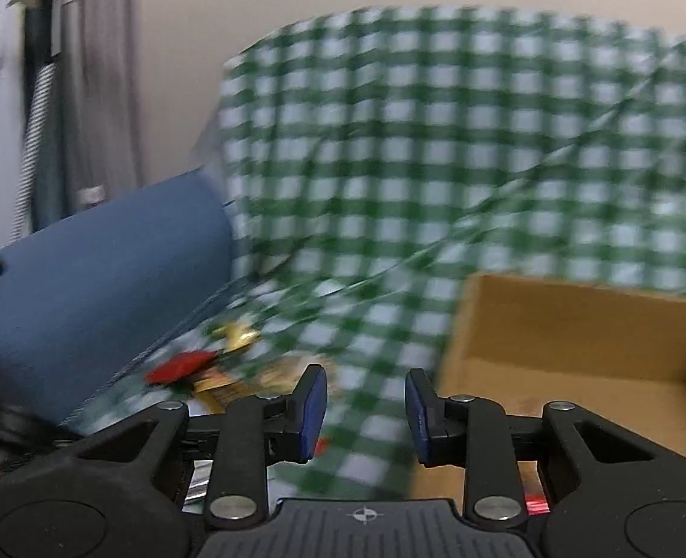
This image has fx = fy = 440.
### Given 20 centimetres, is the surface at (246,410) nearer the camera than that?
Yes

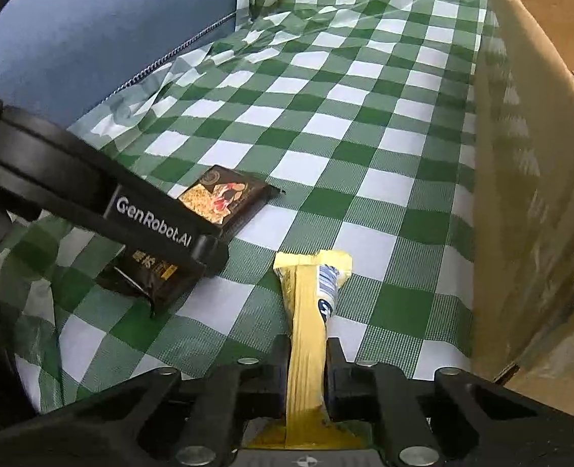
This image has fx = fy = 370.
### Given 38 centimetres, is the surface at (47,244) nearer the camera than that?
Yes

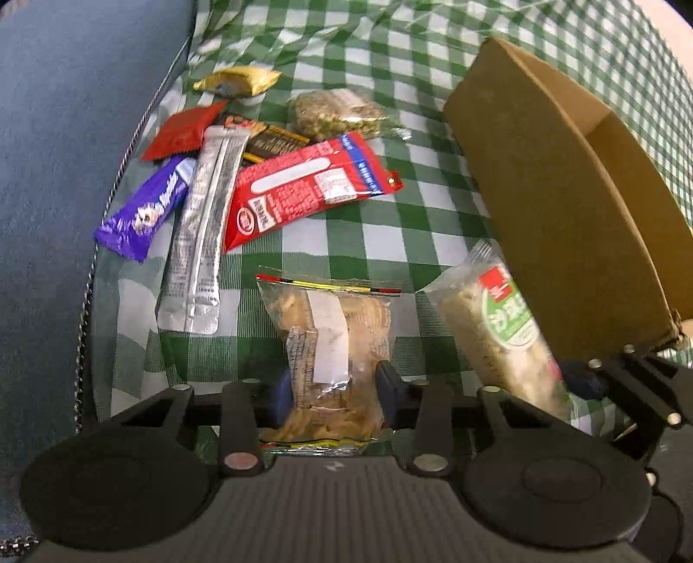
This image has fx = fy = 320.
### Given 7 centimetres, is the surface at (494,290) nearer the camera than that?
No

